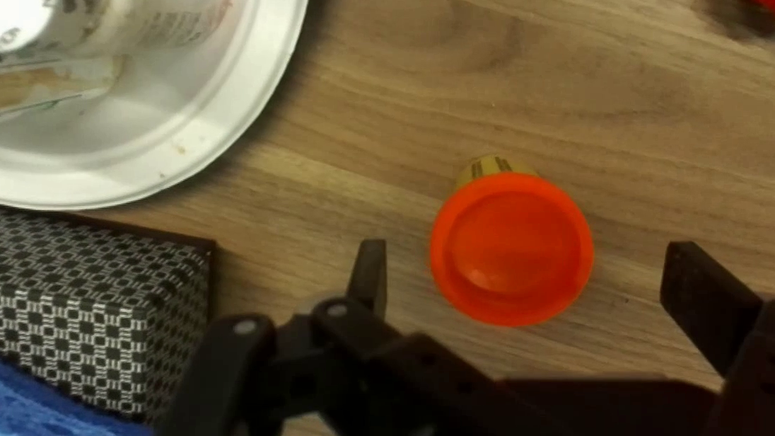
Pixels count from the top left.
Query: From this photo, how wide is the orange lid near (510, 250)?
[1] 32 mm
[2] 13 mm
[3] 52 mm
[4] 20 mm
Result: 3
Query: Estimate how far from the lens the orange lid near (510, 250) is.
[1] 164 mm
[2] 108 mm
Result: 1
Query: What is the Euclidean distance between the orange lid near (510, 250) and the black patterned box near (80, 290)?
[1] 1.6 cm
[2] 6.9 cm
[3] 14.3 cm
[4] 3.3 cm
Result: 3
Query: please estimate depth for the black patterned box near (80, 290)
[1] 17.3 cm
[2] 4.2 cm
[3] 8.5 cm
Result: 1
